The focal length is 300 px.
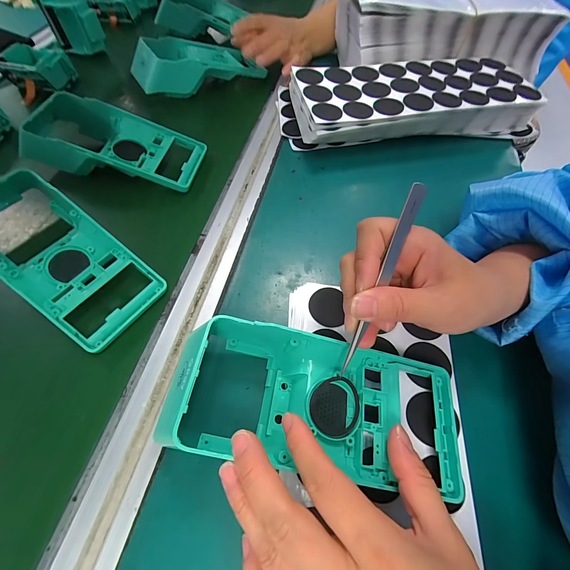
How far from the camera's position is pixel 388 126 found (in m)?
0.352

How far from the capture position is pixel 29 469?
0.384m

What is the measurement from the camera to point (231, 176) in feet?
1.167

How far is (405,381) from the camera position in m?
0.221

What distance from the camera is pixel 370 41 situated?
0.401 metres

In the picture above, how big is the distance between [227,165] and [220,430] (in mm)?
302

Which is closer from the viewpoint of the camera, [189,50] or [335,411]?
[335,411]

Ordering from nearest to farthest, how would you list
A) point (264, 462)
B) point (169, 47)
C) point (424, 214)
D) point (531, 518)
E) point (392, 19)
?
point (264, 462) → point (531, 518) → point (424, 214) → point (392, 19) → point (169, 47)

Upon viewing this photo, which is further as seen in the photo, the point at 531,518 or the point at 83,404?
the point at 83,404

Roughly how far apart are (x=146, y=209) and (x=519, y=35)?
1.886ft

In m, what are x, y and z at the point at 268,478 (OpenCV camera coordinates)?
(-0.008, 0.090, 0.139)

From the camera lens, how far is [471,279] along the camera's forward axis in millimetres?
181

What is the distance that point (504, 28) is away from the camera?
0.421 m

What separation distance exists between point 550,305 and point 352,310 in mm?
126

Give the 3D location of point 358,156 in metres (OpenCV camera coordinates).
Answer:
(0.093, -0.163, 0.382)

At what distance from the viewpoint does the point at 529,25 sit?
42.4cm

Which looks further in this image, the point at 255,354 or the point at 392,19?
the point at 392,19

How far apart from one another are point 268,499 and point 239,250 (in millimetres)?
208

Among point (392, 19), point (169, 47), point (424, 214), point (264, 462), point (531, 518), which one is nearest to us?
point (264, 462)

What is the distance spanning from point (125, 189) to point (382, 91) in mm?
329

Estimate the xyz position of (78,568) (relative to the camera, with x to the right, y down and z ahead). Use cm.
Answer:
(-11.8, 16.1, 17.0)

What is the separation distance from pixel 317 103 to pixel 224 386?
1.056ft

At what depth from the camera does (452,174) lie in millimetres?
364
